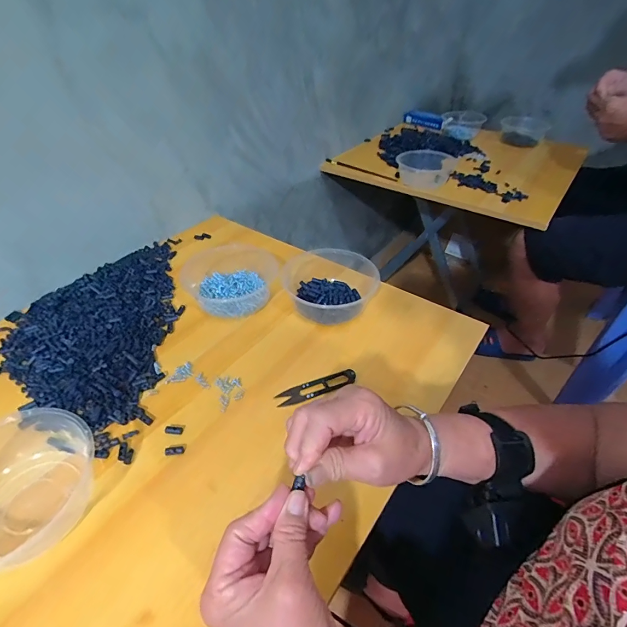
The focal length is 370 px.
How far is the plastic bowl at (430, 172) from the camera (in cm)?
91.3
